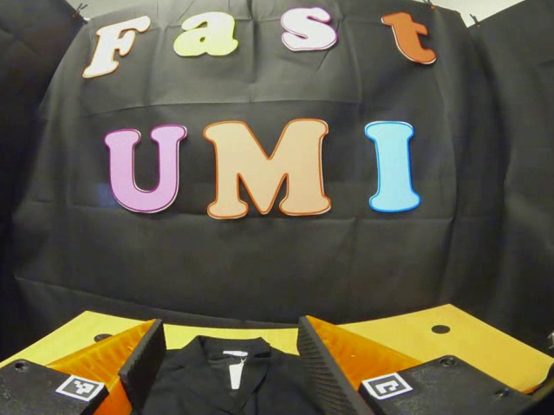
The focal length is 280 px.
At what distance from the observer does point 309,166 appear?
70.3cm

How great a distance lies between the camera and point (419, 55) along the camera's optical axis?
67.8 centimetres

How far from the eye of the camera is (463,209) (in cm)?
67.4

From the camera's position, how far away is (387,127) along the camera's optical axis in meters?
0.703

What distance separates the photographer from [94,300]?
2.353ft

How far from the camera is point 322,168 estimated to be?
2.323 ft

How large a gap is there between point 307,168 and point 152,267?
542 mm

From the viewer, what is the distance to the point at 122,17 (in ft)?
2.272

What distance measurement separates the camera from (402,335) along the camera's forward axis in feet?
1.791

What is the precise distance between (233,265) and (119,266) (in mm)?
362

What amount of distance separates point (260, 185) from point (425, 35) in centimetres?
84.2

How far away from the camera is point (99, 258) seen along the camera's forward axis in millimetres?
720

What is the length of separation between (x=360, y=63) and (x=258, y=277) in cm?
75.4

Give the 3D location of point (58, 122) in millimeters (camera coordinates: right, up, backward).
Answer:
(-768, 339, -700)

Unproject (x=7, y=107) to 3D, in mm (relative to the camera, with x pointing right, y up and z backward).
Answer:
(-816, 342, -471)

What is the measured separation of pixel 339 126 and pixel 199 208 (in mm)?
457

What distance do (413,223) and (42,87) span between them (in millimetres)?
1330

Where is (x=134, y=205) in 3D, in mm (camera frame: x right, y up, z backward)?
(-414, 1, -725)
